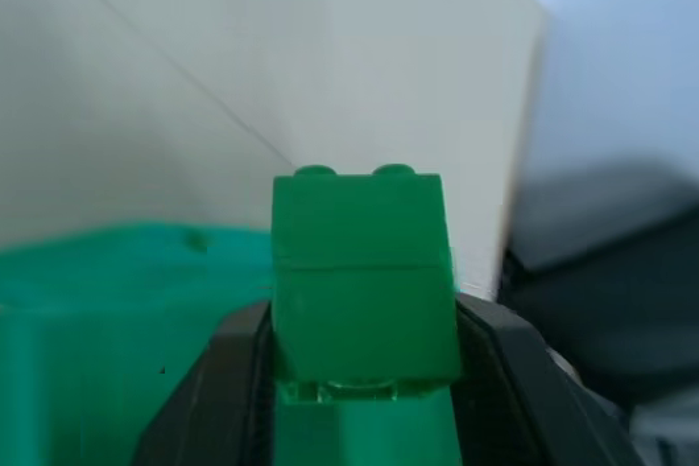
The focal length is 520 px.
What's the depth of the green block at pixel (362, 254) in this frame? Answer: 8.9 centimetres
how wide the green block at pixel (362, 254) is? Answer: 3.0 centimetres
